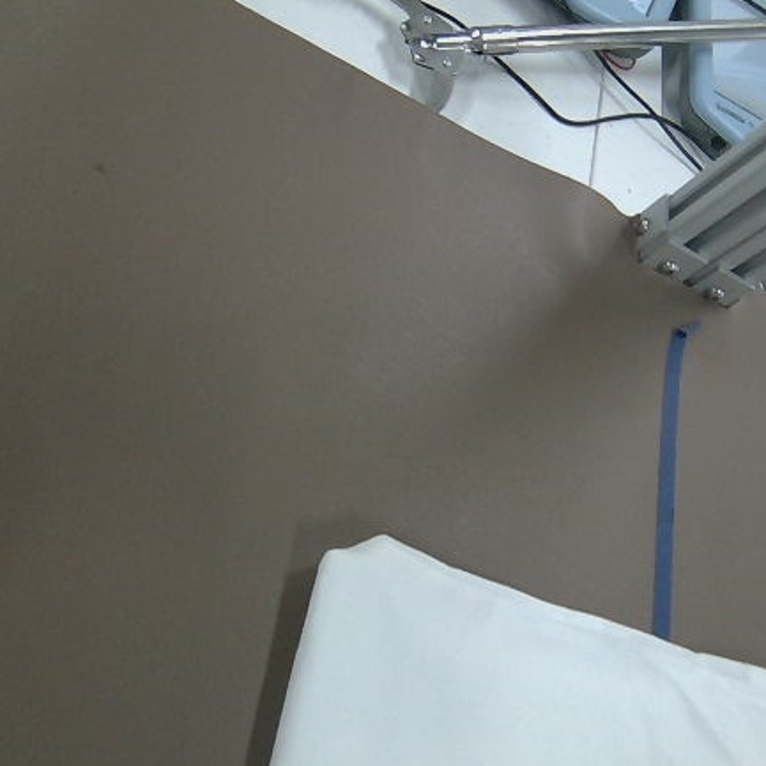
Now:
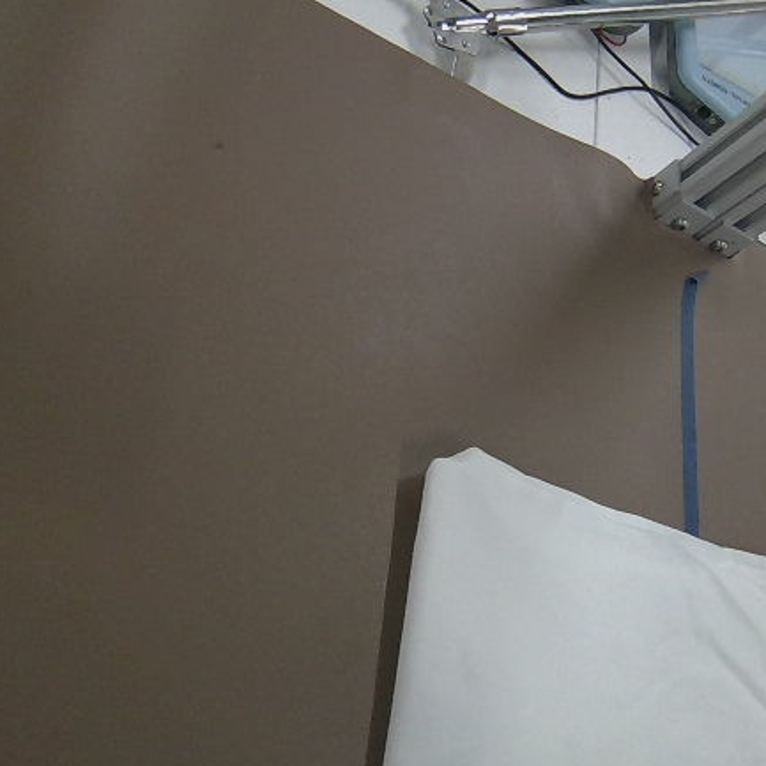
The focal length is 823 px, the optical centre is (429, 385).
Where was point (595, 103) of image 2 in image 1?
[595, 131]
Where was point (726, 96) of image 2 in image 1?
[742, 126]
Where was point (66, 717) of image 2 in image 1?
out of view
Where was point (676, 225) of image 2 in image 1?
[664, 269]
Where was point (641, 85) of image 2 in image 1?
[648, 113]
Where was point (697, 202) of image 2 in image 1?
[688, 244]
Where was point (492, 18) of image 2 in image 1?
[478, 36]
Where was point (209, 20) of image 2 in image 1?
[111, 24]
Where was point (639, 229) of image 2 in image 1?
[619, 273]
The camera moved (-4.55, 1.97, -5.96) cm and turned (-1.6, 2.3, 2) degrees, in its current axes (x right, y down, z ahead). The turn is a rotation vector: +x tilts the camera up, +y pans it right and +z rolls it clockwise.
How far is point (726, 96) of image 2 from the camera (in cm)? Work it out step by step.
Same point in image 1: (742, 126)
Lens distortion: small
Corrected for the turn = (742, 126) rotated by (1.6, -2.3, -2) degrees = (698, 94)
Parallax in x = 698 - 726 = -28 px
Pixels from centre = 698 - 429 = 269 px
Depth = (focal length · move right - pixels from centre · move ahead) / parallax = (823 · (-4.55) - 269 · (-5.96)) / (-28) = (-3744.65 - (-1603.24)) / (-28) = -2141.41 / (-28) = 76.5 cm
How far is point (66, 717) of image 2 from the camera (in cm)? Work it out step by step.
Same point in image 1: out of view, so can't triangulate
Depth ≈ 25.2 cm
